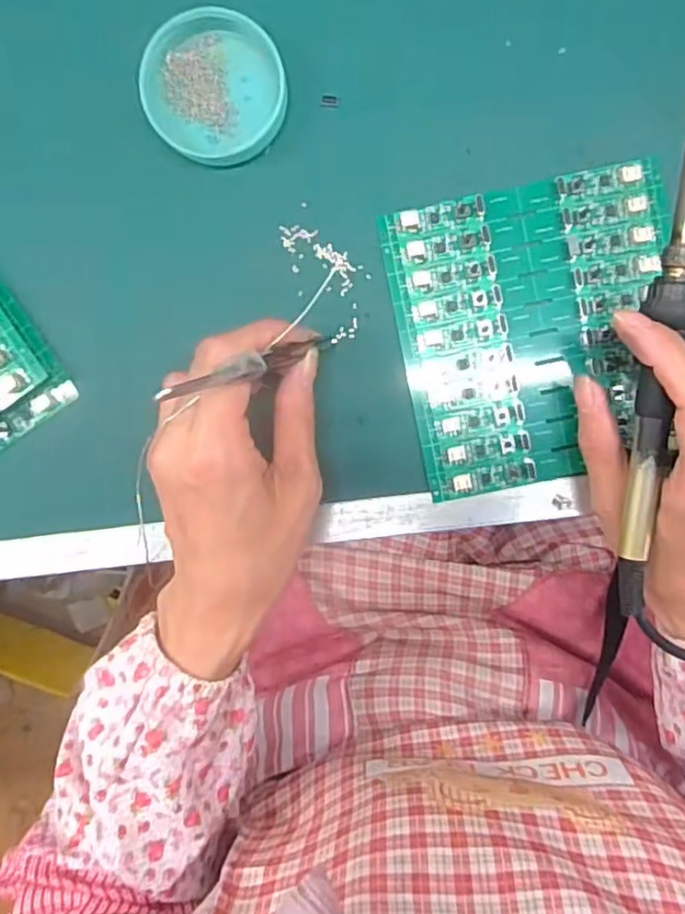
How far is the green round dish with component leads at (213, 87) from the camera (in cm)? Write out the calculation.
Edges: (214, 6), (214, 167)
True span ≈ 7.5 cm
Span in the image = 167 - 6 = 161 px
Focal length ≈ 660 px
Distance from the camera = focal length * true span / span in the image = 660 * 7.5 / 161 = 30.7 cm
